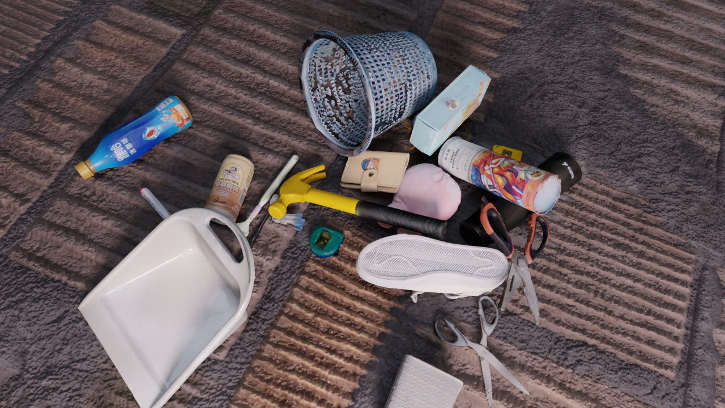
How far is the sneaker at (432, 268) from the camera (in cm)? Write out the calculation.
Edge pixels: (357, 257), (503, 282)
True size parallel to the image plane ≈ 24.1 cm
Size in the image = sqrt((503 - 357)^2 + (282 - 257)^2) = 148 px
Focal length ≈ 520 px
Depth = focal length * true size / size in the image = 520 * 24.1 / 148 = 84.7 cm
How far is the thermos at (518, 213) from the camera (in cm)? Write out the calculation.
Edge pixels: (463, 239), (576, 162)
True size parallel to the image plane ≈ 24.7 cm
Size in the image = sqrt((576 - 463)^2 + (239 - 162)^2) = 137 px
Depth = focal length * true size / size in the image = 520 * 24.7 / 137 = 93.8 cm
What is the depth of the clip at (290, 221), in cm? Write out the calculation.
Edge pixels: (273, 217), (302, 227)
True size parallel to the image plane ≈ 5.6 cm
Size in the image = sqrt((302 - 273)^2 + (227 - 217)^2) = 31 px
Depth = focal length * true size / size in the image = 520 * 5.6 / 31 = 93.9 cm
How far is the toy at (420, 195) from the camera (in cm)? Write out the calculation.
Edge pixels: (400, 183), (460, 199)
True size parallel to the image plane ≈ 11.2 cm
Size in the image = sqrt((460 - 400)^2 + (199 - 183)^2) = 62 px
Depth = focal length * true size / size in the image = 520 * 11.2 / 62 = 93.9 cm
